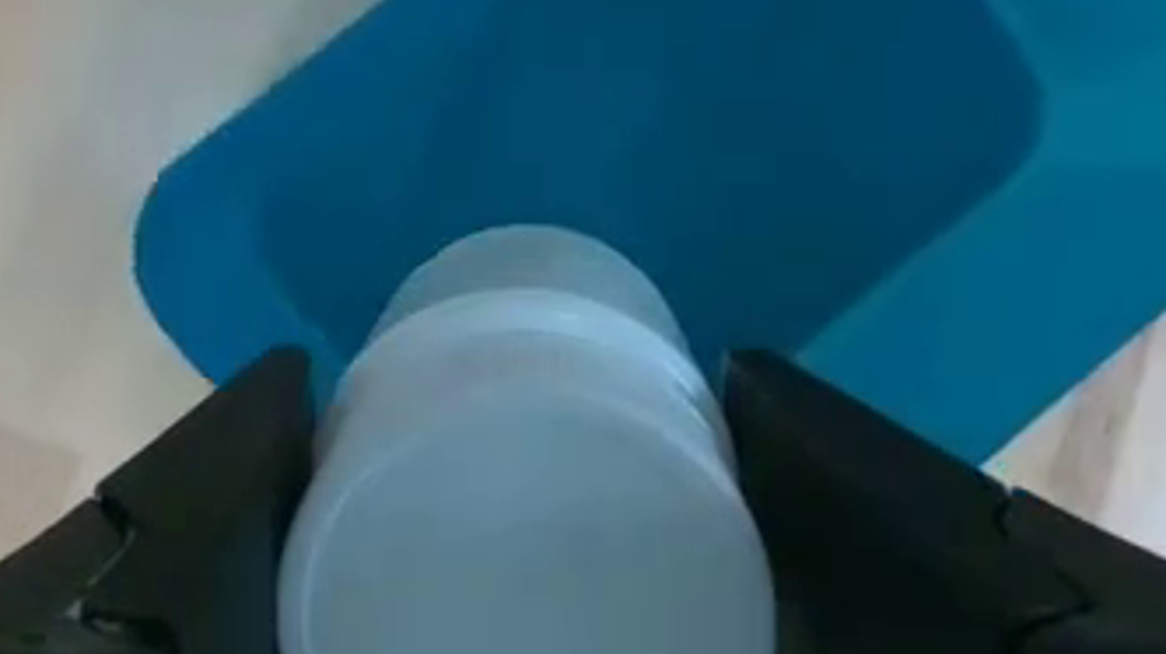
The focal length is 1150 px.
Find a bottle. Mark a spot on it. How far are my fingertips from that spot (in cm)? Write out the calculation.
Where the fingertips would meet: pixel (543, 417), depth: about 10.9 cm
Bottle: pixel (523, 540), depth: about 7.9 cm
Forward = object depth - fingertip depth = 7.9 - 10.9 = -3.0 cm
Right of the fingertips: about -0.4 cm
Down from the fingertips: about 0.3 cm
Total distance = sqrt(forward^2 + right^2 + down^2) = sqrt((-3.0)^2 + (-0.4)^2 + 0.3^2) = 3.0 cm
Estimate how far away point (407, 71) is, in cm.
24.5
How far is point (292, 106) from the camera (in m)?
0.183
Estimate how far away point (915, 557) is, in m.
0.072
